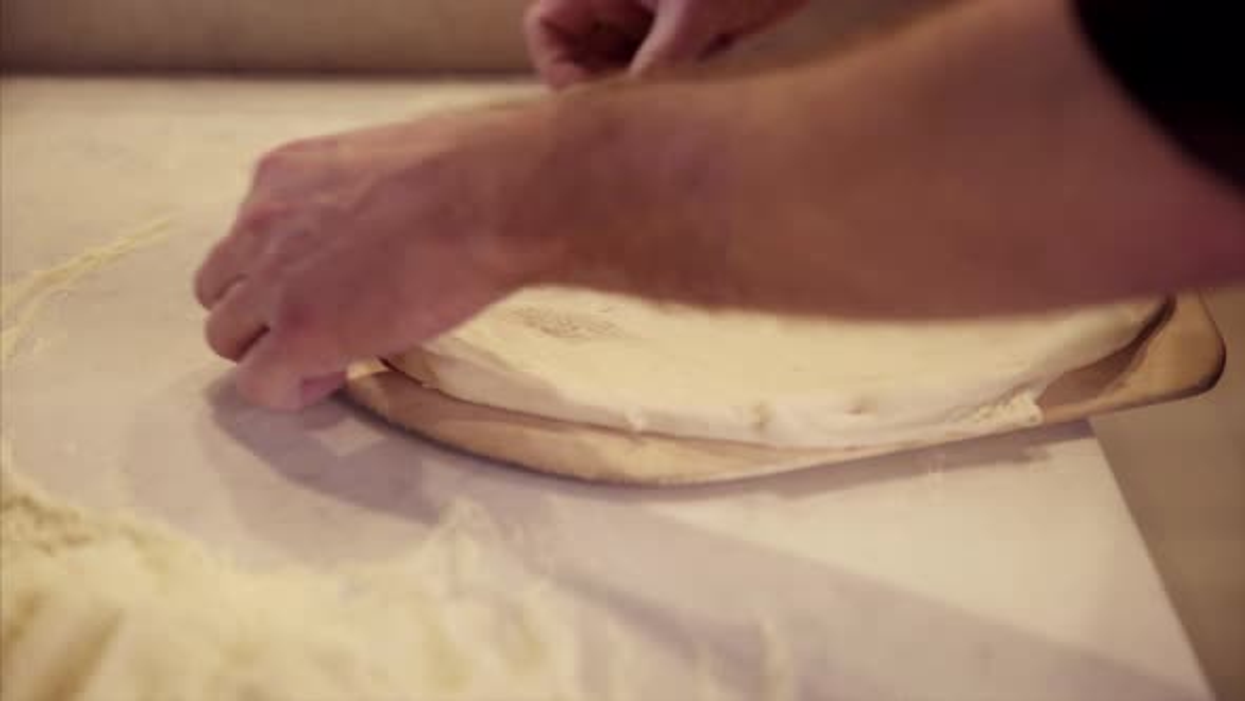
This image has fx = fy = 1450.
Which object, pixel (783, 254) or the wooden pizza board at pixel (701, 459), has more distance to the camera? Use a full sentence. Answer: Of pixel (783, 254) and the wooden pizza board at pixel (701, 459), the one sitting further away is the wooden pizza board at pixel (701, 459).
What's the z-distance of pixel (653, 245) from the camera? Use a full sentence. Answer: The camera sees pixel (653, 245) at a depth of 42.8 centimetres.
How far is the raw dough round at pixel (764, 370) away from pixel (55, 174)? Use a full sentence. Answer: In the real scene, the raw dough round at pixel (764, 370) and pixel (55, 174) are separated by 38.7 centimetres, point to point.
